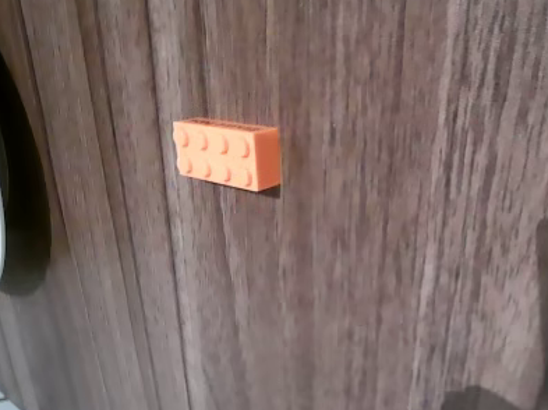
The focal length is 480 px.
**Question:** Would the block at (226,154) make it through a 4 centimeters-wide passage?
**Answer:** Yes.

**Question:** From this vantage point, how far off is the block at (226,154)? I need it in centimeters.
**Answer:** Roughly 14 centimeters.

